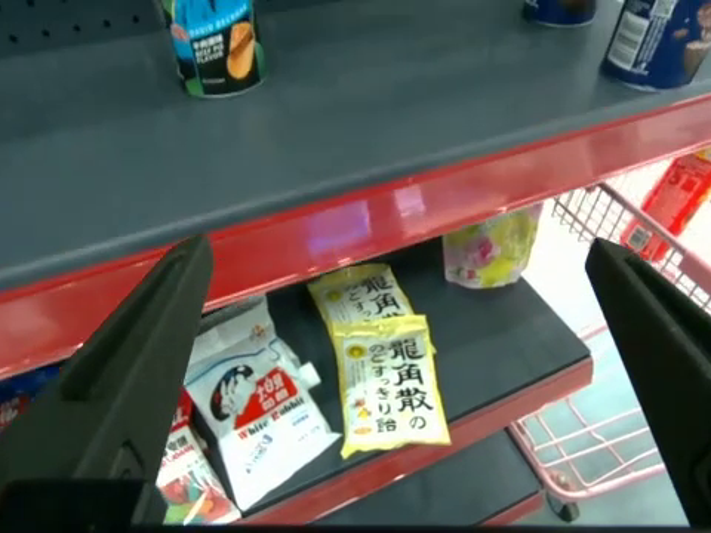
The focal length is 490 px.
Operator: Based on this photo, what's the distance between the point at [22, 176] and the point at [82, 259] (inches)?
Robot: 3.8 in
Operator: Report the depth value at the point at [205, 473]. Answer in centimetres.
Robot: 54.0 cm
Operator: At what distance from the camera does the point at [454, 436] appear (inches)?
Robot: 23.7 in
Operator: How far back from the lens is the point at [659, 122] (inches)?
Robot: 13.3 in
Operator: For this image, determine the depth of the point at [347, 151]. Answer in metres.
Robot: 0.293 m
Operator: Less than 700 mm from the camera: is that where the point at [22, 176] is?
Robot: Yes
